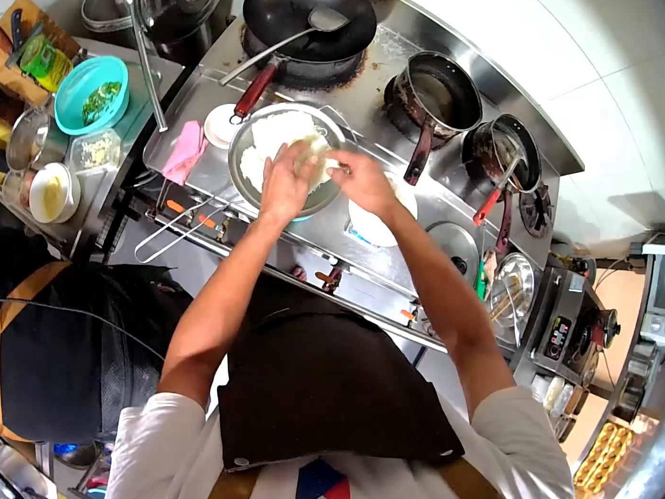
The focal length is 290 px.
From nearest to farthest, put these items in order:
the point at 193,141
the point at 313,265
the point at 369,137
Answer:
the point at 193,141, the point at 369,137, the point at 313,265

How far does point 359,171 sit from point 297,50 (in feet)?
1.627

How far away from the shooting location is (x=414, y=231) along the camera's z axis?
40.6 cm

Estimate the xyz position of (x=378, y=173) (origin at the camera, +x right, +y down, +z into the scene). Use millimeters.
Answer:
(72, -115, 432)

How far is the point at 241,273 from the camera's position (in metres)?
0.385

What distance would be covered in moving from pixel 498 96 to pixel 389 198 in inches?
31.12

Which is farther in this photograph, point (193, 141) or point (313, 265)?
point (313, 265)

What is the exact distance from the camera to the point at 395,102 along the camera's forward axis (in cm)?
67.2

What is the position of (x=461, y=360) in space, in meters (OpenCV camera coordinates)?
(0.185, 0.154, 0.362)

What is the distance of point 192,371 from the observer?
0.306 meters

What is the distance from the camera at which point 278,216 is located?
16.49 inches

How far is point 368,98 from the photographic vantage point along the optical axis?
0.705 meters

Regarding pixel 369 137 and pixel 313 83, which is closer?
pixel 313 83

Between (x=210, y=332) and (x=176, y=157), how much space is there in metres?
0.471

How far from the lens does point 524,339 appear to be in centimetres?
88.0

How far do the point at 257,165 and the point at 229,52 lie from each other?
1.130 feet

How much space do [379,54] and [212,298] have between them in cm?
78.2

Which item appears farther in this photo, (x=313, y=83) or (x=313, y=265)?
(x=313, y=265)

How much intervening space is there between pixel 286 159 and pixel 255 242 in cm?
14.1

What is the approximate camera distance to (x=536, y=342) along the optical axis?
2.879ft

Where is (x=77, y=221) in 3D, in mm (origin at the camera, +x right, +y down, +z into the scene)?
(-643, -75, 533)

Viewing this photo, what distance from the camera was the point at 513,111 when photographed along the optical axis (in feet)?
2.662

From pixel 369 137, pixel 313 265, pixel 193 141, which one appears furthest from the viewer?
pixel 313 265
